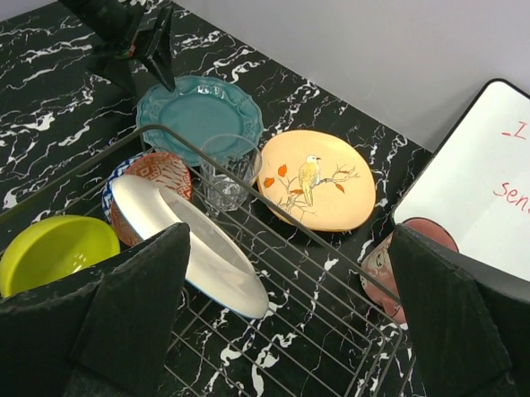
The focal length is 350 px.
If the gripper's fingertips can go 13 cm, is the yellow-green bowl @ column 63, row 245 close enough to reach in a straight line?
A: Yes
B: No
B
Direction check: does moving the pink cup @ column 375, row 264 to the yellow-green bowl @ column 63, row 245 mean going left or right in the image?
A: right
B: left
B
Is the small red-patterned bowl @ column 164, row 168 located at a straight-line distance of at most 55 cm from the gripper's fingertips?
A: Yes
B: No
A
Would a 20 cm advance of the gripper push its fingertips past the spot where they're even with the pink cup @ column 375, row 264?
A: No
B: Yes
B
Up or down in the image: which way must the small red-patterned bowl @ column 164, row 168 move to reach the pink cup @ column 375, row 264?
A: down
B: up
A
